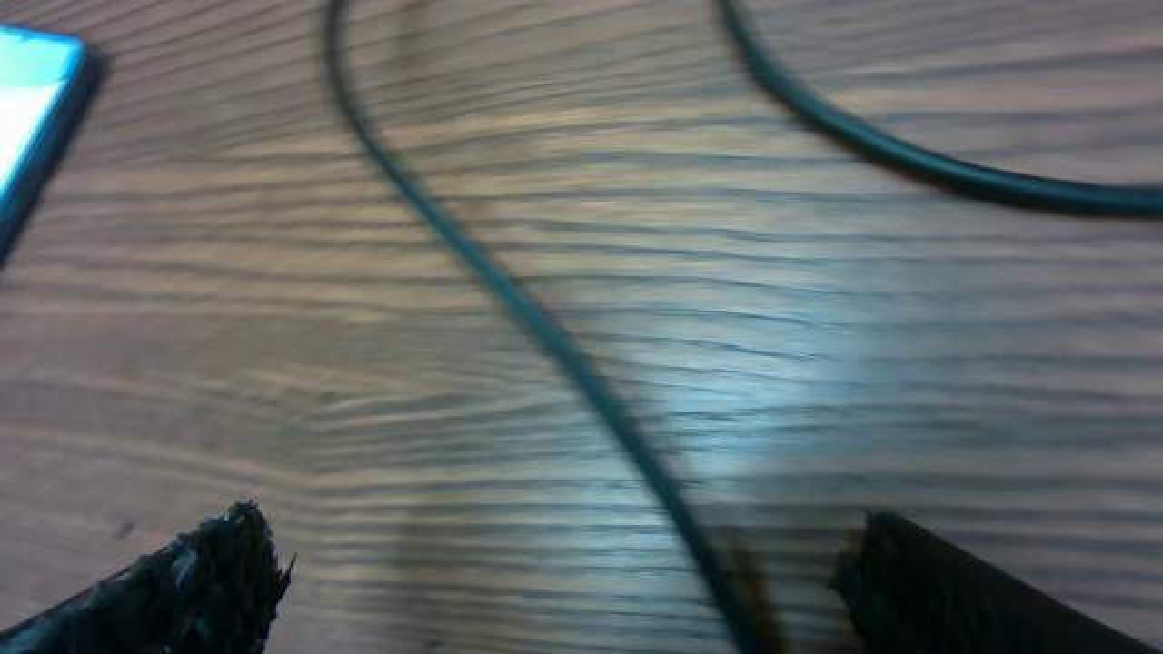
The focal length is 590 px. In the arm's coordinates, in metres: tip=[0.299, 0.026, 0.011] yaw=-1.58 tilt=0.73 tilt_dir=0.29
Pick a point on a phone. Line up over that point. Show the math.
Phone: pixel (49, 69)
Spot straight below the gripper: (606, 529)
Offset right in the picture ≈ -0.193 m
Offset up in the picture ≈ 0.144 m
Picture right, in the arm's axes = (cos(yaw), sin(yaw)) = (cos(-1.58), sin(-1.58)) = (-0.009, -1.000)
Picture up, in the arm's axes = (-sin(yaw), cos(yaw)) = (1.000, -0.009)
Move = offset right × picture right + offset up × picture up = -0.193 × (-0.009, -1.000) + 0.144 × (1.000, -0.009) = (0.146, 0.192) m
New position = tip + move = (0.299, 0.026) + (0.146, 0.192) = (0.445, 0.218) m
Distance to move = √(0.146² + 0.192²) = 0.241 m
Lined up before moving (within 0.02 m)? 0.241 ≥ 0.02, so no
